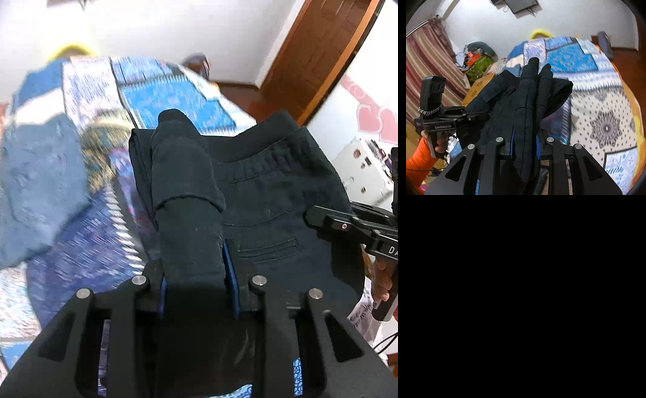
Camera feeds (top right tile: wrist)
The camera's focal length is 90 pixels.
I need to know which is nearer the camera, the spot at column 475, row 116 or the spot at column 479, row 37. spot at column 475, row 116
Is the spot at column 467, row 163 more distant from the camera than 90 mm? No
Is the spot at column 532, row 45 nearer the camera than the spot at column 492, row 49, or is it the reverse? spot at column 532, row 45
Which is the more faraway one, the spot at column 484, row 99 or the spot at column 576, row 66? spot at column 576, row 66
